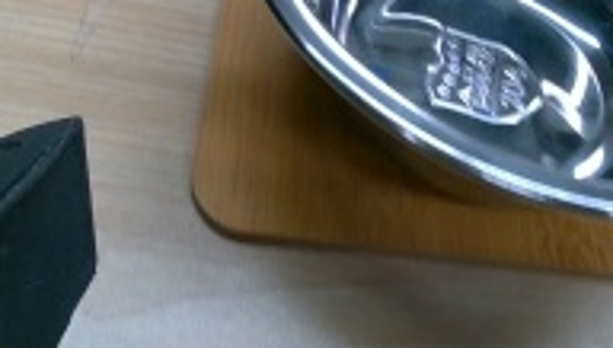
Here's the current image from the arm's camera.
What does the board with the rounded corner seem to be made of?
Wood or bamboo
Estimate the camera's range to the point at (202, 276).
14.7 centimeters.
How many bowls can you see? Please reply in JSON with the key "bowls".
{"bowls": 1}
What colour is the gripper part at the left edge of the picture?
The gripper part at the left edge is black.
